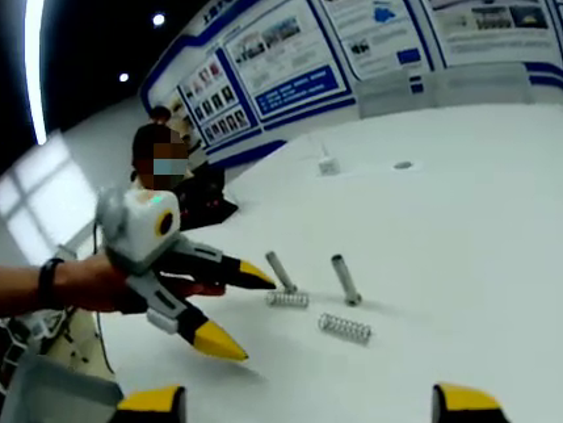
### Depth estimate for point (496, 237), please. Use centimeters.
23.7 centimeters

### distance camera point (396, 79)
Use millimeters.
1712 millimeters

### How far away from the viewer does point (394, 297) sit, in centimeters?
23.9 centimeters

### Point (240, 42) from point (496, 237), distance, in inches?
118.1 inches

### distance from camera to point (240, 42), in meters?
2.512 meters

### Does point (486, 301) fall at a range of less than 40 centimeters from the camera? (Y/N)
Y

